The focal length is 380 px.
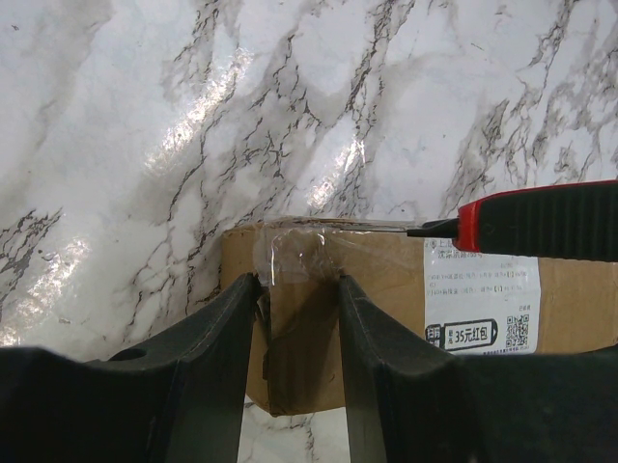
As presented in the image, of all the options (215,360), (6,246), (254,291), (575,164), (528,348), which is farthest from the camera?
(575,164)

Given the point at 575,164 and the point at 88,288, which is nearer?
the point at 88,288

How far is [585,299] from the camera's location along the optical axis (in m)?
0.21

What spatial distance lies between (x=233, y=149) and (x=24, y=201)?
9.6 cm

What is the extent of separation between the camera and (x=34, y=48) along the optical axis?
6.31 inches

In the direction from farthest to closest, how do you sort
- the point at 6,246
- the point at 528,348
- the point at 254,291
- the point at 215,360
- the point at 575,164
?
the point at 575,164, the point at 528,348, the point at 6,246, the point at 254,291, the point at 215,360

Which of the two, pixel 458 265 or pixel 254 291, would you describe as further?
pixel 458 265

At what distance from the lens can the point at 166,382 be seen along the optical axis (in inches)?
2.26

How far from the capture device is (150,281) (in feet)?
0.60

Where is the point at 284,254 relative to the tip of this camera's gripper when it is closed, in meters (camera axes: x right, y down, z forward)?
(-0.004, -0.012, -0.010)

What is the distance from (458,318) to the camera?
0.569 feet

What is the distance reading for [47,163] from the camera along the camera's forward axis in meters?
0.16

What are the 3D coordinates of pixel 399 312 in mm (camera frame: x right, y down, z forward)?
(37, 32, 161)

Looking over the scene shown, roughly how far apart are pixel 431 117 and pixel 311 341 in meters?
0.19

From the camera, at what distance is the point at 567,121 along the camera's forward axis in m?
0.33

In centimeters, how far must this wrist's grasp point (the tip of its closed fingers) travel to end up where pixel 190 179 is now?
8.3

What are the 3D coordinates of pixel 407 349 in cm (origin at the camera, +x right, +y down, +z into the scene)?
(1.9, 2.3, 7.6)

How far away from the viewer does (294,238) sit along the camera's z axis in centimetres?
14.1

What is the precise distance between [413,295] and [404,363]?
0.10 m

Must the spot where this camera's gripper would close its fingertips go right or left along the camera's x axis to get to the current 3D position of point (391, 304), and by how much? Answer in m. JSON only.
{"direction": "right", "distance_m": 0.040}

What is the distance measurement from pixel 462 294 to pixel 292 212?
9.9cm

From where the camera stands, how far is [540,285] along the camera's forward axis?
0.20 meters

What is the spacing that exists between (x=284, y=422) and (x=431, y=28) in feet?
0.89

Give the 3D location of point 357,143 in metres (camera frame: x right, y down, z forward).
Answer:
(0.028, -0.057, 0.233)

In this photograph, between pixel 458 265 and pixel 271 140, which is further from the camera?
pixel 271 140

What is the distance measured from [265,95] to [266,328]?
0.428 ft

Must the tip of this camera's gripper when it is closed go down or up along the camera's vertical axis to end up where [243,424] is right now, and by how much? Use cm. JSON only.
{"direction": "down", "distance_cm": 8.6}
